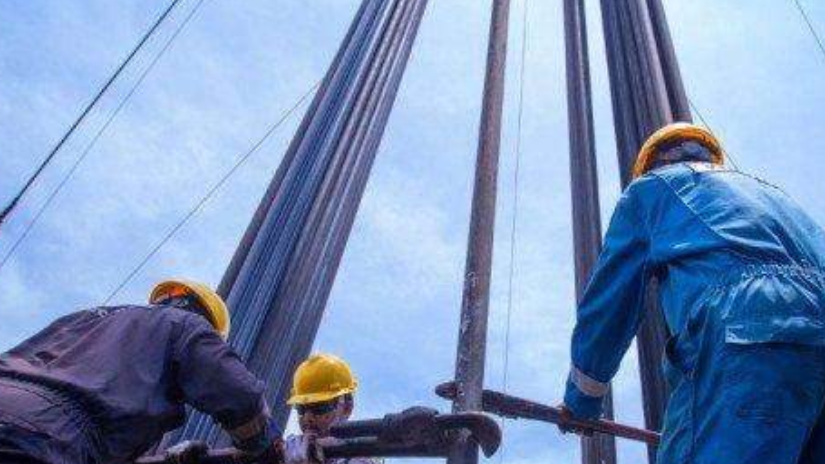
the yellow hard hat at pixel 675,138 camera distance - 7.3 ft
